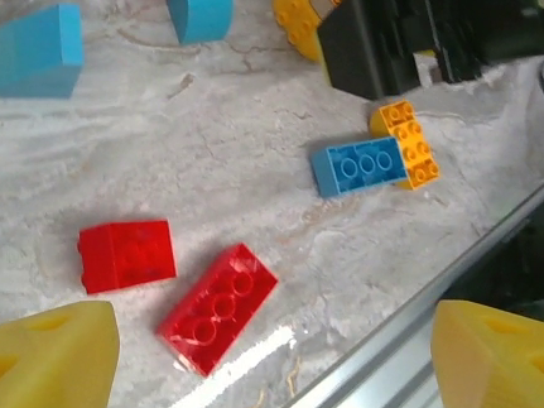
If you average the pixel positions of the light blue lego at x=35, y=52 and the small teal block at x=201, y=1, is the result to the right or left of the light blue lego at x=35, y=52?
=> right
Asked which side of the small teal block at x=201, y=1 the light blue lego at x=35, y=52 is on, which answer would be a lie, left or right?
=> right
